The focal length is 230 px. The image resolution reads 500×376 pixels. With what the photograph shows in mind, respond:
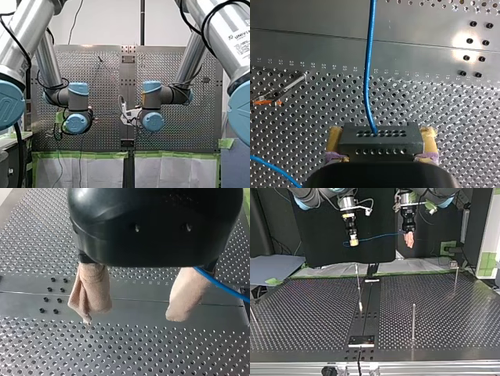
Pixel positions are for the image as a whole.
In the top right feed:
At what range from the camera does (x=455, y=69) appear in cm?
44.9

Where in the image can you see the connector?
(380, 137)

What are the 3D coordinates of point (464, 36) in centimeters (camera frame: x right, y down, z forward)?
(16.4, -10.5, 43.2)

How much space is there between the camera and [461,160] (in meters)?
0.505

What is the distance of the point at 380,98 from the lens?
46.7 centimetres

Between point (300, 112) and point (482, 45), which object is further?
point (300, 112)

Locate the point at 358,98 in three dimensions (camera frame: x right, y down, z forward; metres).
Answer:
(-0.033, 0.010, 0.467)

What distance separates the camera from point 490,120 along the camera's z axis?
0.479 meters

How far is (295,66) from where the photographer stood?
1.474 ft

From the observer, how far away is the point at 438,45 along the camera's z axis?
437mm

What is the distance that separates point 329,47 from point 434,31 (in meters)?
0.195

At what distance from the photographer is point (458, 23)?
0.426 metres

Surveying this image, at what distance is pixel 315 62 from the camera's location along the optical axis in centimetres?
44.7

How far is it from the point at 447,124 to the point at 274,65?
1.175 feet

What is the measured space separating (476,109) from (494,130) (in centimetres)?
6.2

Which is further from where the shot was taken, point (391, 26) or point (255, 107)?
point (255, 107)

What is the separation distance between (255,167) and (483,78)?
50.8 cm

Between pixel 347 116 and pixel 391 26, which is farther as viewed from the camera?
pixel 347 116
